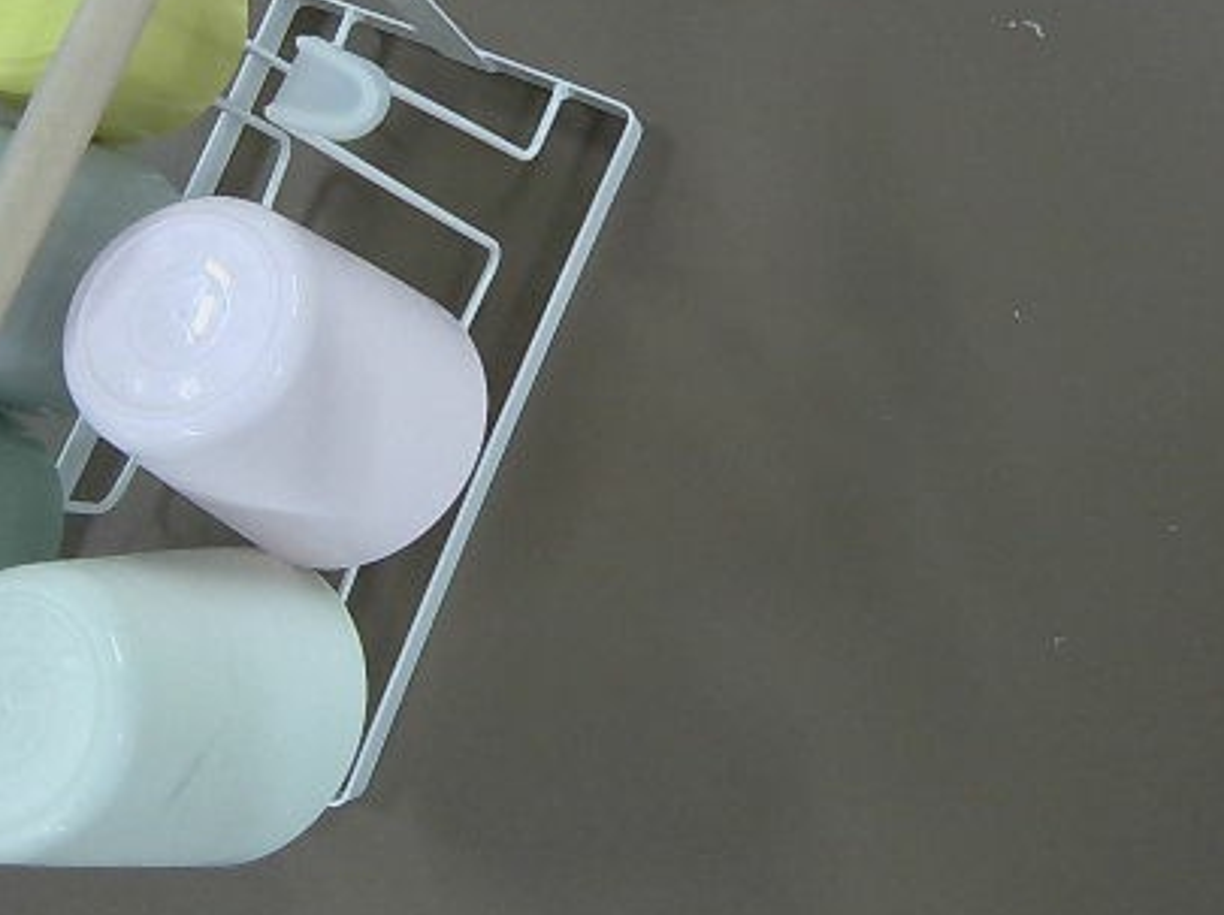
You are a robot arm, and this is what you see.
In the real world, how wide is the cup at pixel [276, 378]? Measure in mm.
64 millimetres, roughly.
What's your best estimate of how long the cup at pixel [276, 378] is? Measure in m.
Maybe 0.100 metres.
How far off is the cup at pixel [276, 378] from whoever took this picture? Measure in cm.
It's about 28.7 centimetres away.
